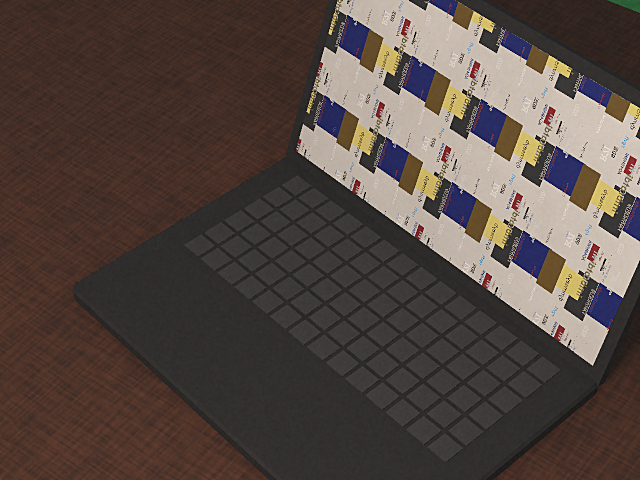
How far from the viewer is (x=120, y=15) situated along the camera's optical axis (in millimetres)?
1226

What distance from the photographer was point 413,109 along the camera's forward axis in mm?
972

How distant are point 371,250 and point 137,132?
0.778 ft

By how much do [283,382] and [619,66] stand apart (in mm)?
453

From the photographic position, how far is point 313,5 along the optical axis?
4.056 ft

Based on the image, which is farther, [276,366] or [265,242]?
[265,242]

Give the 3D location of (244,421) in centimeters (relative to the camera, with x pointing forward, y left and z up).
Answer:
(88.9, 4.9, -11.7)

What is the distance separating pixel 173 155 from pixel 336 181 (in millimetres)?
140

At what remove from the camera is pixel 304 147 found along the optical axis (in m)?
1.057

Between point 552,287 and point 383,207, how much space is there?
153 millimetres

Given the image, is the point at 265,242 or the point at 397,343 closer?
the point at 397,343

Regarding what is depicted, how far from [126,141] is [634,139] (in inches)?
16.99

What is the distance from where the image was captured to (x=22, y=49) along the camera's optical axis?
1191 mm

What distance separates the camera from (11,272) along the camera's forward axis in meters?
1.001

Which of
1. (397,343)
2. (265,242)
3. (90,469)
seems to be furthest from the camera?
(265,242)

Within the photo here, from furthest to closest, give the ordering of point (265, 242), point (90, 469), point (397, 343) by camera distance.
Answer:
point (265, 242), point (397, 343), point (90, 469)

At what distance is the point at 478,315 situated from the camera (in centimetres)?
95.2

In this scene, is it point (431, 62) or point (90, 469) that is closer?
point (90, 469)

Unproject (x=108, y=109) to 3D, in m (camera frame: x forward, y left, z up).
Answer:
(1.133, 0.174, 0.107)

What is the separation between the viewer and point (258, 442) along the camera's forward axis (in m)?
0.877

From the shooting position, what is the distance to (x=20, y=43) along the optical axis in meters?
1.197

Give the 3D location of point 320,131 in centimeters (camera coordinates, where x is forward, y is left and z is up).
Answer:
(104.1, 0.0, 8.2)

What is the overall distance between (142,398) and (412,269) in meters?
0.214
